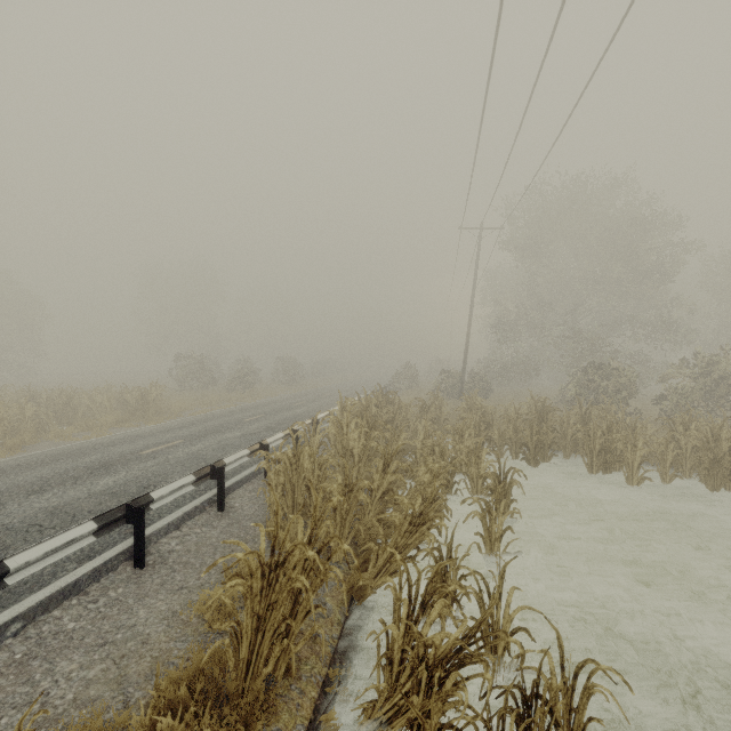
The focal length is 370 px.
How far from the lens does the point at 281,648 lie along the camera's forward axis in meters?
3.06

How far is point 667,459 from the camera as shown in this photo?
972 centimetres

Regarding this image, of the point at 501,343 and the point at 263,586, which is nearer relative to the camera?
the point at 263,586

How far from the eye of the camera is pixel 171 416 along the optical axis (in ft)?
62.1

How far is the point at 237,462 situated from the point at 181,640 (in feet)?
14.9

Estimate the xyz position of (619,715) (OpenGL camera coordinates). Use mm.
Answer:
(2747, -3784, -3951)

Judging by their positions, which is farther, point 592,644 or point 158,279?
point 158,279

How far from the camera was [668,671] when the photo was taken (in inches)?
178

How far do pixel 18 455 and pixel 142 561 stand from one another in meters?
9.84

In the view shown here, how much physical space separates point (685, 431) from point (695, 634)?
6870 mm

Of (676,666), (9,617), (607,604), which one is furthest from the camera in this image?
(607,604)

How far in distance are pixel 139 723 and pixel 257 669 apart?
884 mm

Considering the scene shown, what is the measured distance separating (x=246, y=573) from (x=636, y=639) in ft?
17.7

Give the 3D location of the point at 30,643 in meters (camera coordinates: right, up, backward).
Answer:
(-3.53, -2.93, -3.85)

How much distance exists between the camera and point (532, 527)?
8344 millimetres

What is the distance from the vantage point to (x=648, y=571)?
21.9 feet

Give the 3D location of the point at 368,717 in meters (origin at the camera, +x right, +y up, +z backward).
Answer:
(0.03, -3.17, -3.29)

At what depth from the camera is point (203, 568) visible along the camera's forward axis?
5305 mm

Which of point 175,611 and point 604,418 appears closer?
point 175,611

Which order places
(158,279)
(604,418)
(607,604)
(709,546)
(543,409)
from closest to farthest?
1. (607,604)
2. (709,546)
3. (604,418)
4. (543,409)
5. (158,279)

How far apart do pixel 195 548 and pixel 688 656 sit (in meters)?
7.05
